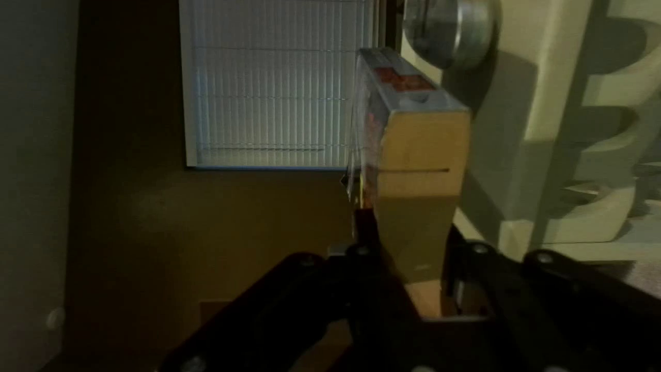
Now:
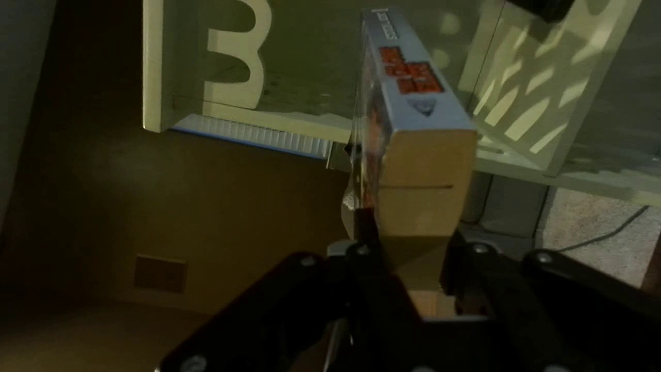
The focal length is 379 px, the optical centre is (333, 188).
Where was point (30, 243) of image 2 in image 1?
[92, 306]
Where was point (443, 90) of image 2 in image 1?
moved
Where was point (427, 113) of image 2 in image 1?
moved
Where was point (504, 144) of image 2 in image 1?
out of view
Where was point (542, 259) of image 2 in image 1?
on the gripper
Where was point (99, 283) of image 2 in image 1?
[166, 335]
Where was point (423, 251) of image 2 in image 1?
moved
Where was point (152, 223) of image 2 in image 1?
[207, 265]
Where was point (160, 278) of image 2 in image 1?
hidden
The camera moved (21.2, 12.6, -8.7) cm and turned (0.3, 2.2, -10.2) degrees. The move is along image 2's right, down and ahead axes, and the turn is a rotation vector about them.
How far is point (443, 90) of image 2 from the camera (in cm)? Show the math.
In image 1: it moved, so can't triangulate
Depth by eye ~ 12.6 cm
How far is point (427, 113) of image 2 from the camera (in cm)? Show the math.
In image 1: it moved, so can't triangulate
Depth by eye ~ 11.4 cm
